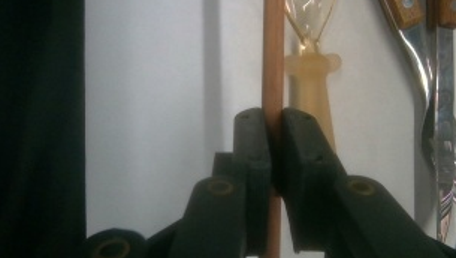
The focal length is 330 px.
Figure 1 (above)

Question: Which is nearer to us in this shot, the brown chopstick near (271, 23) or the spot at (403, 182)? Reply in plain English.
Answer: Pretty sure it's the brown chopstick near (271, 23).

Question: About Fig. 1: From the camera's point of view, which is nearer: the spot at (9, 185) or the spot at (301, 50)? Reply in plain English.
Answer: The spot at (301, 50) is closer to the camera.

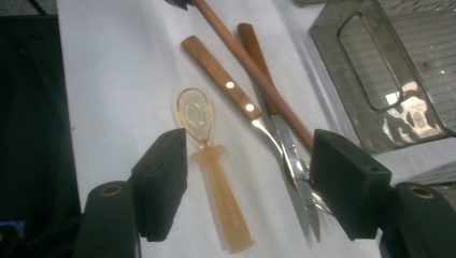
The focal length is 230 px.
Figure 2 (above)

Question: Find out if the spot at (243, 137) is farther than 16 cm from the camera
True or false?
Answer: True

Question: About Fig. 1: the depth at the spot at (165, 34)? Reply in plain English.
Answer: It's roughly 14.2 cm from the lens.

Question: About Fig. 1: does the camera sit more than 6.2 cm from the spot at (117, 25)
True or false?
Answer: True

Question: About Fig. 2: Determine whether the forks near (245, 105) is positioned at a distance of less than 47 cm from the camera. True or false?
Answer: True

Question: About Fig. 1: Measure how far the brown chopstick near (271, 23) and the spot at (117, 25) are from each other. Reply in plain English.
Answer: Roughly 8.1 cm in a straight line.

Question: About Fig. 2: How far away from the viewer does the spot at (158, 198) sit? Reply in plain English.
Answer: Its depth is about 6.9 cm.

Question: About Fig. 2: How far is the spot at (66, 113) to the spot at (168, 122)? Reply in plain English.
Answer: Estimated: 8.0 cm.

